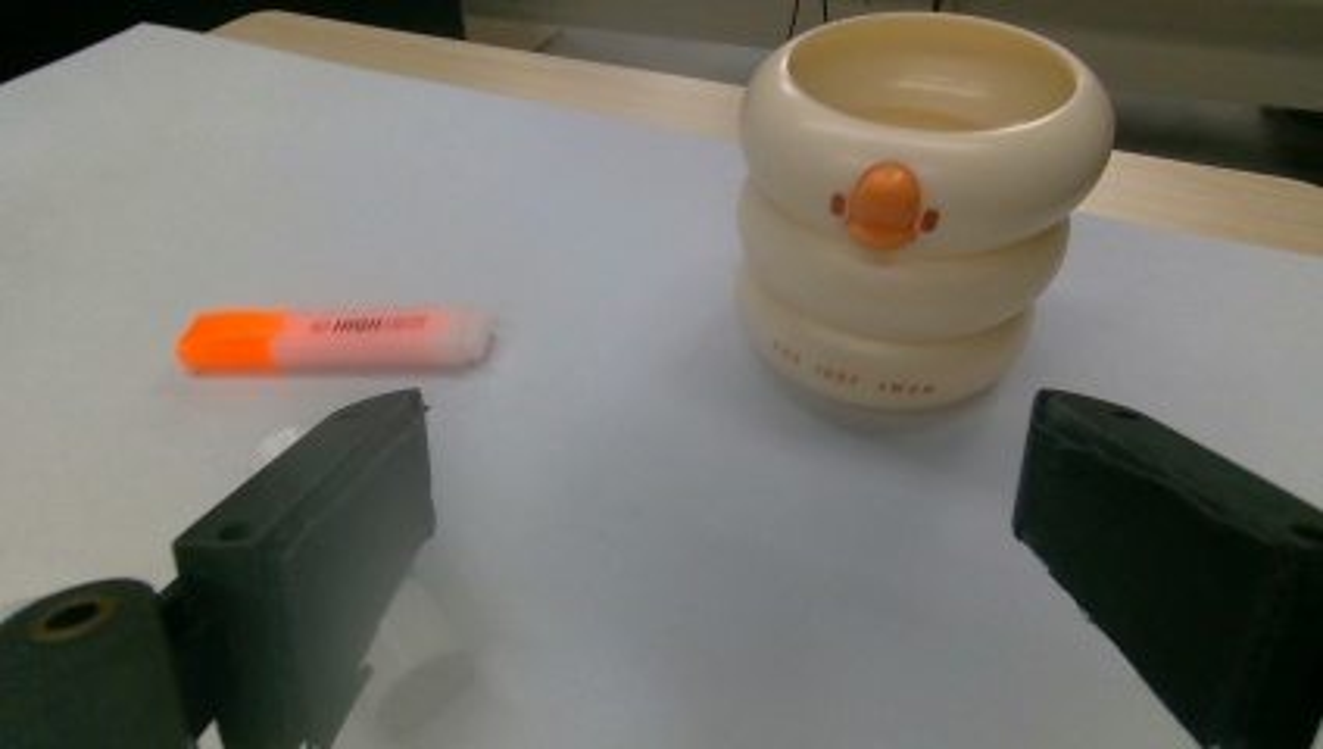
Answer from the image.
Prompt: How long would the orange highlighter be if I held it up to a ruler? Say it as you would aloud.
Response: twelve centimetres

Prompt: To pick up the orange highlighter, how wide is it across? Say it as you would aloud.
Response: two centimetres

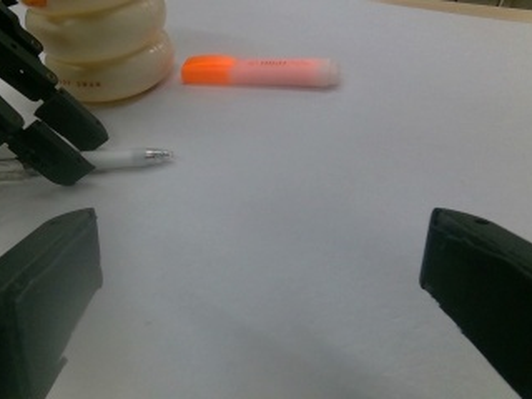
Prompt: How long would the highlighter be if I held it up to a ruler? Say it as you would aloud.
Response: twelve centimetres

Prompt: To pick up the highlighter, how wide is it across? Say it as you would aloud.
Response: two centimetres

